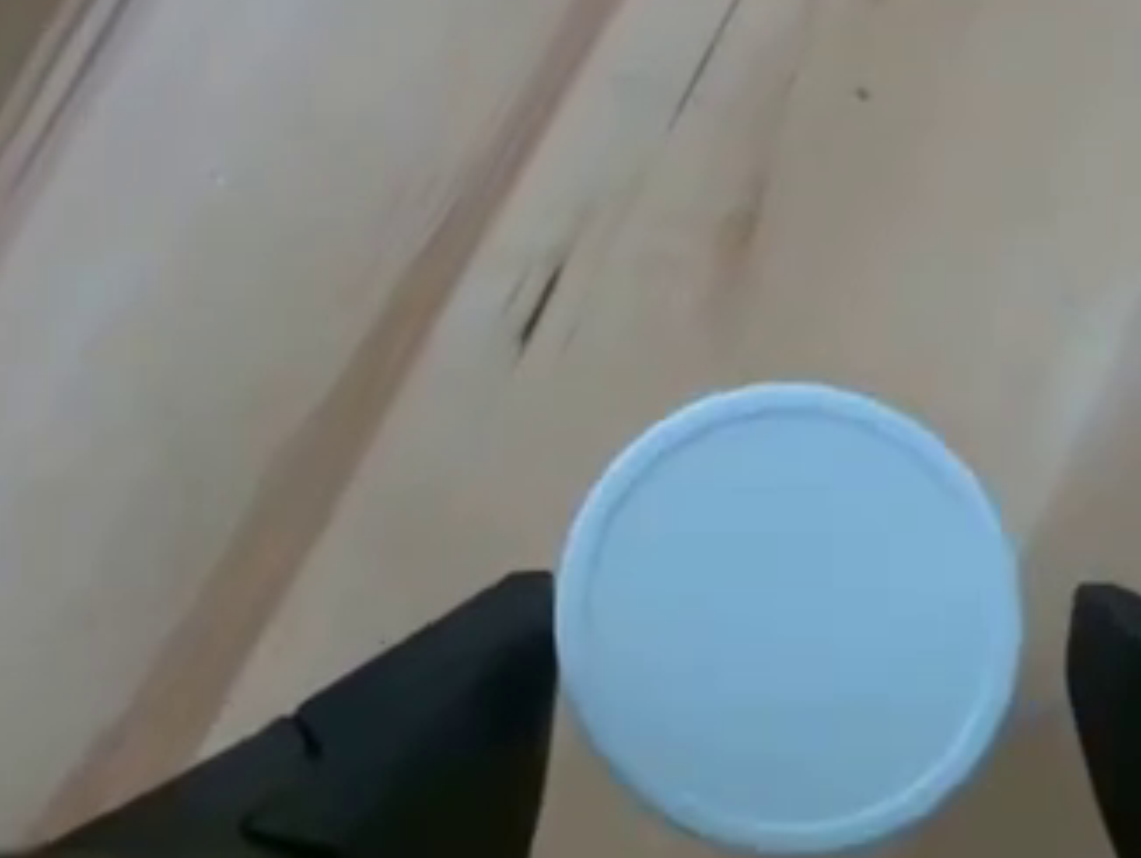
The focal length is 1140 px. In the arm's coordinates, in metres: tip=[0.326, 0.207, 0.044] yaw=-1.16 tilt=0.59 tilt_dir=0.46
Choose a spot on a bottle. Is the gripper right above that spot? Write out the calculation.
Bottle: at (792, 618)
Spot straight below the gripper: (833, 642)
Offset right in the picture: about -0.004 m
Offset up in the picture: about 0.000 m
Picture right, in the arm's axes = (cos(yaw), sin(yaw)) = (cos(-1.16), sin(-1.16)) = (0.399, -0.917)
Picture up, in the arm's axes = (-sin(yaw), cos(yaw)) = (0.917, 0.399)
Move = offset right * picture right + offset up * picture up = -0.004 * (0.399, -0.917) + 0.000 * (0.917, 0.399) = (-0.002, 0.004) m
Target = tip + move = (0.326, 0.207) + (-0.002, 0.004) = (0.324, 0.211) m
Distance to move = sqrt((-0.002)^2 + 0.004^2) = 0.004 m
Lined up (within 0.02 m)? 0.004 < 0.02, so yes
